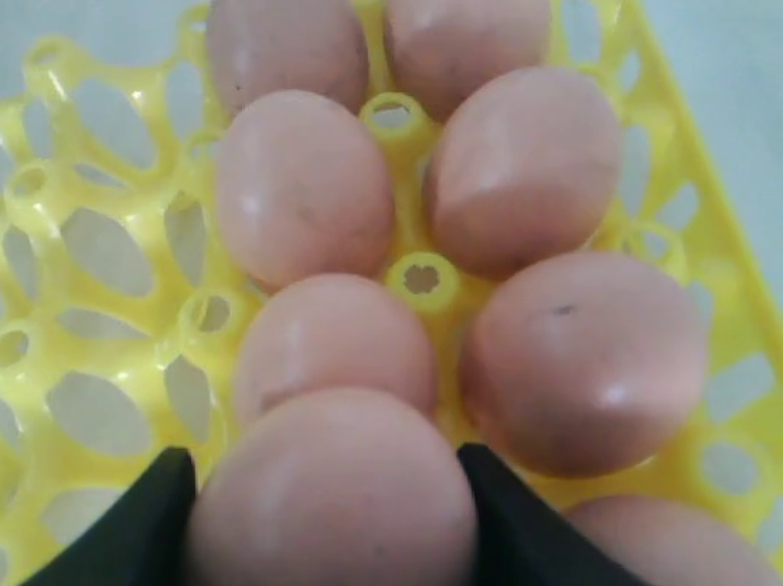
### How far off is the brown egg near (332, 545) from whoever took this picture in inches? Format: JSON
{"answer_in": 3.4}

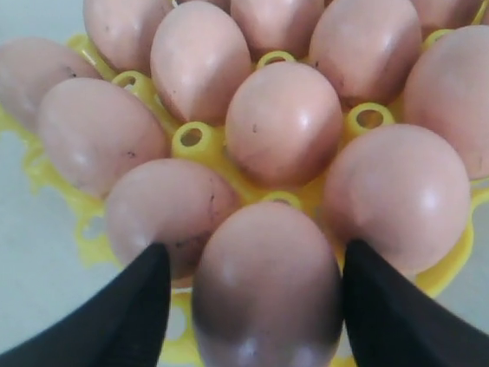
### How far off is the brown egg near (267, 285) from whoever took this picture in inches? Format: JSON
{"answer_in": 3.9}

